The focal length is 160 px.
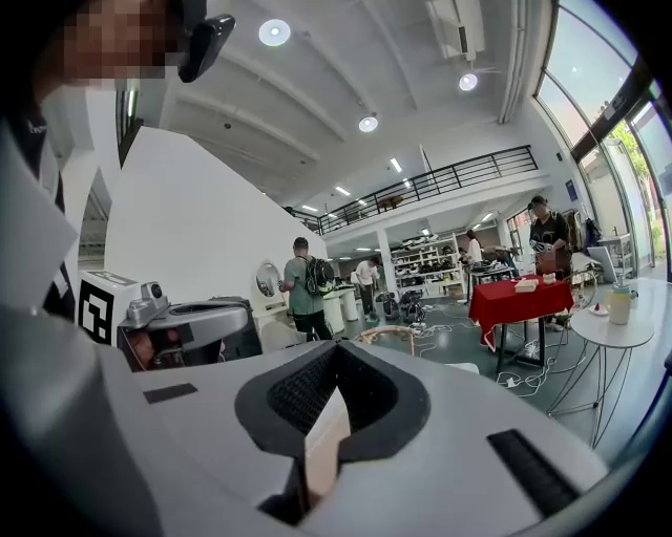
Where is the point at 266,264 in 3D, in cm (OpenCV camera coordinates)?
(-121.6, -0.2, 256.1)

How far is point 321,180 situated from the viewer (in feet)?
21.321

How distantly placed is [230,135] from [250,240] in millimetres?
5018

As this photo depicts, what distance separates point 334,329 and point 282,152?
6.454 metres

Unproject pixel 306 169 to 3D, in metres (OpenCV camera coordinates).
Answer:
(-1.445, -4.320, 6.498)

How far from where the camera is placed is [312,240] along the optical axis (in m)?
3.577

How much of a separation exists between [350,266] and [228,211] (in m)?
7.767

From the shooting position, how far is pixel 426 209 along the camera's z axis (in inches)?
153.17

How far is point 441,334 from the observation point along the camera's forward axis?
1945 millimetres

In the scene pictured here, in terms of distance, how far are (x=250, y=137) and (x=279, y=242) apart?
4.773 m

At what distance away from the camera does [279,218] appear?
3.001 m

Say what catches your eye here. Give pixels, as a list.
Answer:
- red-draped table (520, 299)

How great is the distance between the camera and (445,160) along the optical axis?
3.791m

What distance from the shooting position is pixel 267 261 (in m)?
2.591

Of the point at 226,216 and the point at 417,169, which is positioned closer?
the point at 226,216

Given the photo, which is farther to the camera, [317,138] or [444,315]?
[317,138]

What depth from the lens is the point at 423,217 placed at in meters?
4.053

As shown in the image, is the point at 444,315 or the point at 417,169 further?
the point at 417,169
